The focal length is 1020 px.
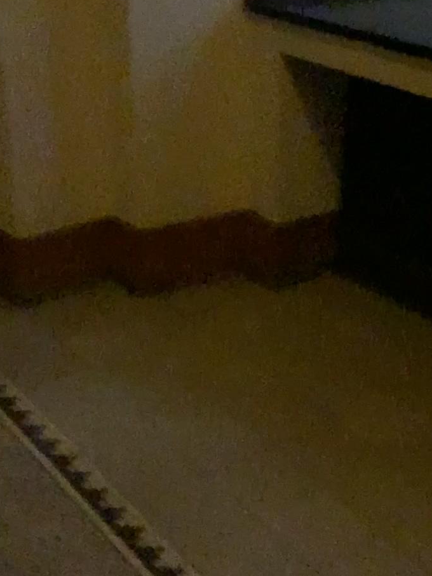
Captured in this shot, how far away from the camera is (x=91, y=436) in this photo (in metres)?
2.58

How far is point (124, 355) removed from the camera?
2.94 metres

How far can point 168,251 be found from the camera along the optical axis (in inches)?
131

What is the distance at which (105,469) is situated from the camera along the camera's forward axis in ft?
8.03

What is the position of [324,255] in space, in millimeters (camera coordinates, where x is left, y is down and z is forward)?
(-361, -108, 3366)

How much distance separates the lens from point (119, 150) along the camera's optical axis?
3224mm

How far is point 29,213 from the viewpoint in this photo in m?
3.20

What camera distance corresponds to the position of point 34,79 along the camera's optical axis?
3.05 metres

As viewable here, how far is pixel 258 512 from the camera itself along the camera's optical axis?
2294mm

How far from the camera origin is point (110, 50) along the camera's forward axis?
10.2 feet
